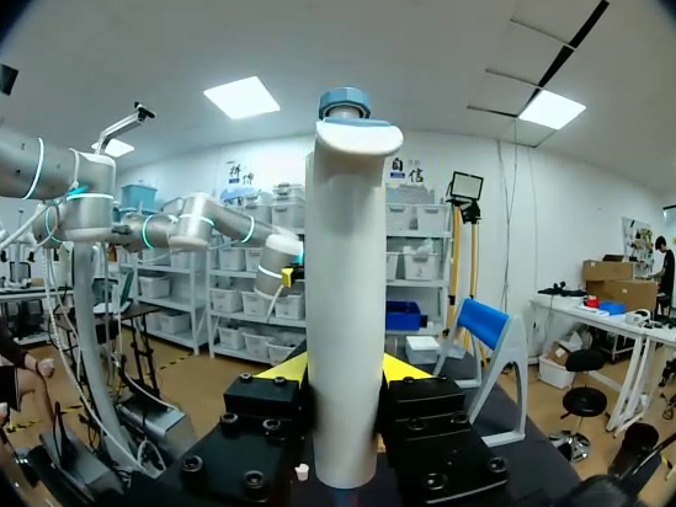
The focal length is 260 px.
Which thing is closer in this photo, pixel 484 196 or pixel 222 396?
pixel 222 396

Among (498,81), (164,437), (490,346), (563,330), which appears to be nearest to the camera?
(490,346)

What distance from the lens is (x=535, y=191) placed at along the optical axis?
2.421 m

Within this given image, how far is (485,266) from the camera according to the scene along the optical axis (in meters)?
2.487

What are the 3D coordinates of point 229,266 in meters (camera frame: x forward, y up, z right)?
(2.471, -0.125, -1.097)

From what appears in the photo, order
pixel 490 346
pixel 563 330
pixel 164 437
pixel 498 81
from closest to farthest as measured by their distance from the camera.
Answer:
pixel 490 346, pixel 164 437, pixel 498 81, pixel 563 330

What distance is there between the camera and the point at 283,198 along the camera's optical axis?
235.2cm

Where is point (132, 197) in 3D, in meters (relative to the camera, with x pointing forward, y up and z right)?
(2.587, 0.760, -2.729)

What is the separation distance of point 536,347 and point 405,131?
3017mm

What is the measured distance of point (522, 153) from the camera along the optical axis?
2463 mm

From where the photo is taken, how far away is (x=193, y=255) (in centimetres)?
248.7

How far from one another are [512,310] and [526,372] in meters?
2.685

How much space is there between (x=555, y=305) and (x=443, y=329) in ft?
3.667

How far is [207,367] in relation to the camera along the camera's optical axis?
2168 millimetres

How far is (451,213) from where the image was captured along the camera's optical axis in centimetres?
209.4

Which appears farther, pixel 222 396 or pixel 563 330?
pixel 563 330

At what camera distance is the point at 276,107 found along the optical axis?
2275mm

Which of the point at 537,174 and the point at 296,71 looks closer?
the point at 296,71

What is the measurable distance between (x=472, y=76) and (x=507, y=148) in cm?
133.9

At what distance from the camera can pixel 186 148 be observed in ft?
10.086

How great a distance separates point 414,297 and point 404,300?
4.38 inches

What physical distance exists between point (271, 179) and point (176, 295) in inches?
80.42

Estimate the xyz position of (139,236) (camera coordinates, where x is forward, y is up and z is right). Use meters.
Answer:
(0.734, 0.065, -0.713)
